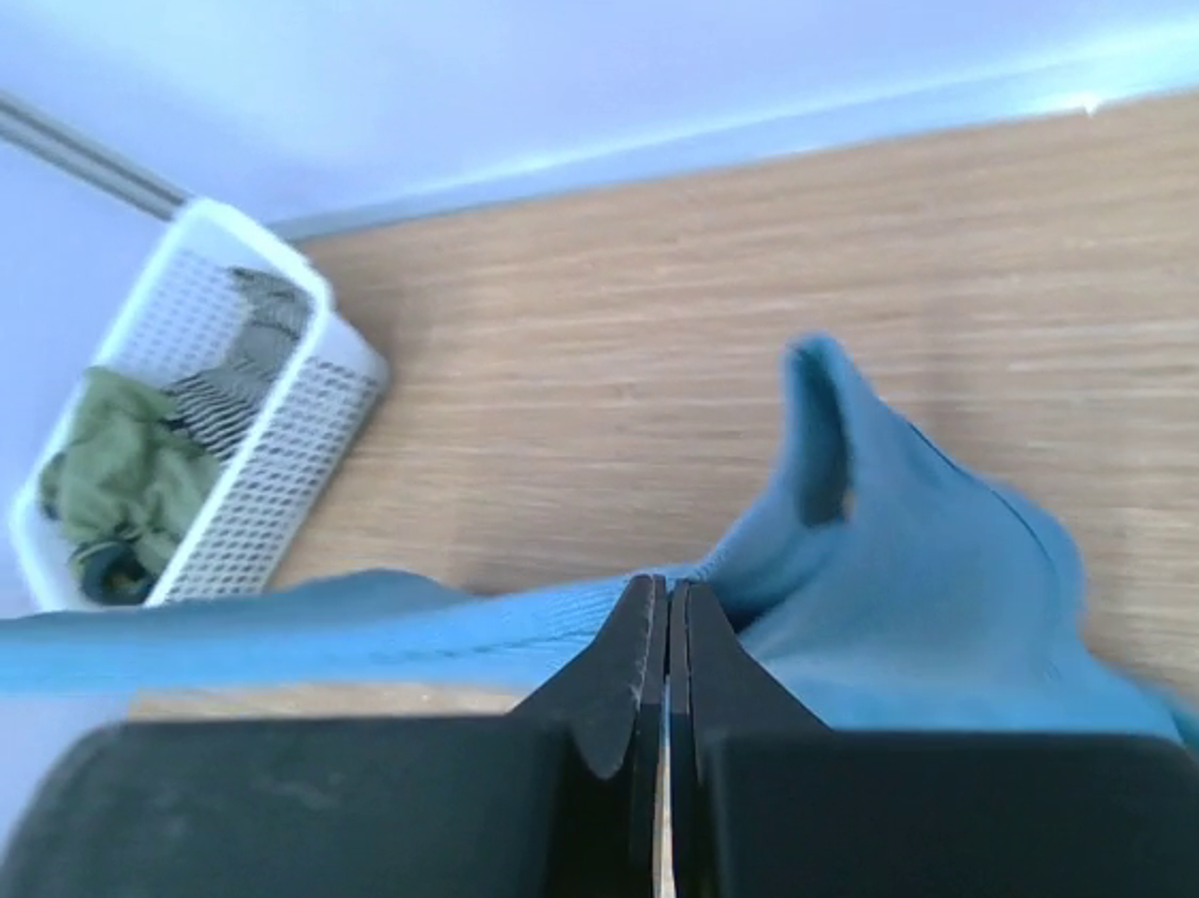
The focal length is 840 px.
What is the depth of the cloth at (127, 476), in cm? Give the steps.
True size ≈ 16.9 cm
Endpoints: (80, 582), (164, 395)
Apparent size = √((164 − 80)² + (582 − 395)²) = 205 px
Depth = focal length × true size / apparent size = 840 × 16.9 / 205 = 69.2 cm
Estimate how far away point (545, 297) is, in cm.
62.2
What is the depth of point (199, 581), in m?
0.61
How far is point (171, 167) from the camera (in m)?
0.77
